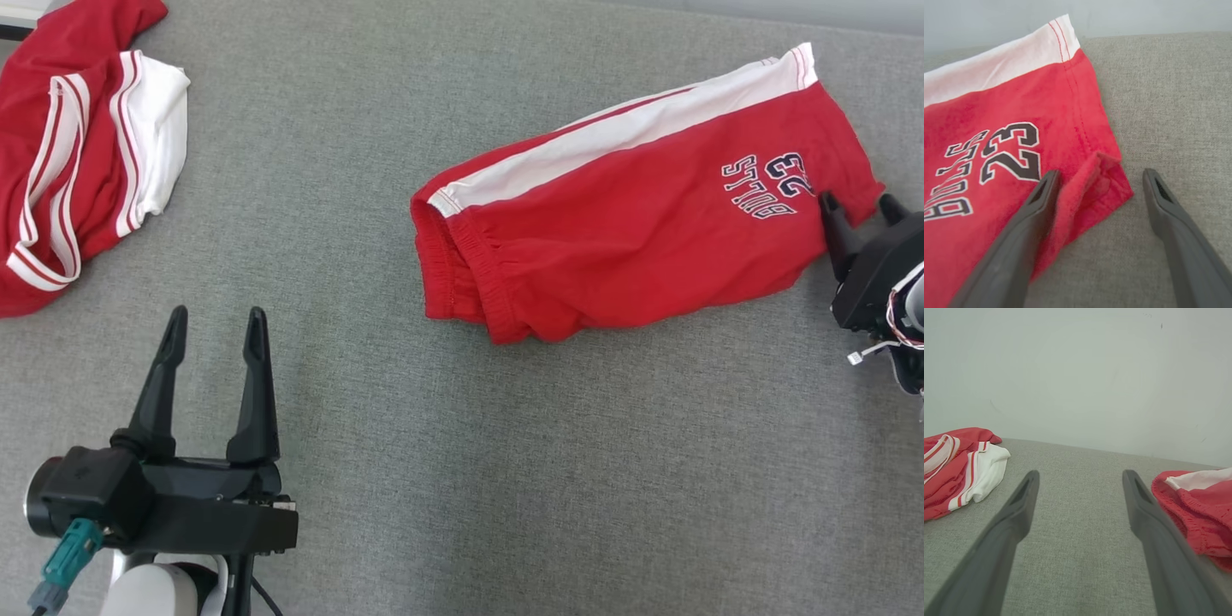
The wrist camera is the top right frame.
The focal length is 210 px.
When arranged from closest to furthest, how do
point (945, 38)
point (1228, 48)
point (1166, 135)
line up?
point (1166, 135)
point (1228, 48)
point (945, 38)

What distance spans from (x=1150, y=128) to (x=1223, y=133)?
3.5 centimetres

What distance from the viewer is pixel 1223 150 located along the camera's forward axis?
0.292ft

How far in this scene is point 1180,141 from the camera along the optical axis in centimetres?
9.8

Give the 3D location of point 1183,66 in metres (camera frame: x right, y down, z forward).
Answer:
(0.065, -0.055, 0.125)

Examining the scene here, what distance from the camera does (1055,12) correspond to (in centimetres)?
32.1

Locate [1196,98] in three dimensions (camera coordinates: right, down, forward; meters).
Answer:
(0.065, -0.031, 0.109)

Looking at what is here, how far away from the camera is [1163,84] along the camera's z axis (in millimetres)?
121

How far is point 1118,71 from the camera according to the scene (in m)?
0.139

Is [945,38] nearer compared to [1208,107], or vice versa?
[1208,107]

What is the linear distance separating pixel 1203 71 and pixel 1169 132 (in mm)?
50

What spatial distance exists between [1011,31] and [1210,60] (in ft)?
1.119

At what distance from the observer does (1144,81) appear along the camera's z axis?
4.99 inches

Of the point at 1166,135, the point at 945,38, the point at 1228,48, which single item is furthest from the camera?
the point at 945,38

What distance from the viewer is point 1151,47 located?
14.1 cm

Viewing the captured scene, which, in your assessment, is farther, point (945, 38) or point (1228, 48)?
point (945, 38)

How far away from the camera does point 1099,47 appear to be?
0.160m

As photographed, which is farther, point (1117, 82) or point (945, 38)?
point (945, 38)

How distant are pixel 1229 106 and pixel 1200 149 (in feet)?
0.105

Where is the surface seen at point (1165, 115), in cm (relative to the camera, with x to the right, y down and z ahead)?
(4.7, -2.1, 10.9)

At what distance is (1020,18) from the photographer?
347 millimetres

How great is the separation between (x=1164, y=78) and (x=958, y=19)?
0.395 meters

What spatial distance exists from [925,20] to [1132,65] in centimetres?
42.8
